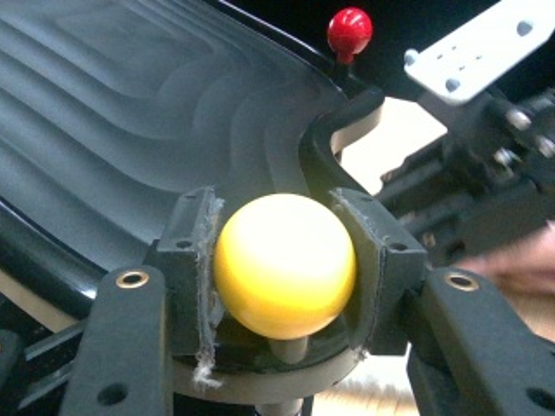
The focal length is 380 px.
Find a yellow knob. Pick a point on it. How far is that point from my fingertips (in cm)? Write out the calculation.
Where the fingertips would meet: at (273, 215), depth ≈ 11.2 cm
Yellow knob: at (285, 264), depth ≈ 8.0 cm
Ahead = object depth − fingertip depth = 8.0 − 11.2 = -3.2 cm
Right of the fingertips ≈ 0.0 cm
Down from the fingertips ≈ 1.0 cm
Total distance = √(ahead² + right² + down²) = √((-3.2)² + 0.0² + 1.0²) = 3.4 cm
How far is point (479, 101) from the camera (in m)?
0.150
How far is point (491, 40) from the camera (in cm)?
15.2
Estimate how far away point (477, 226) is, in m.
0.170
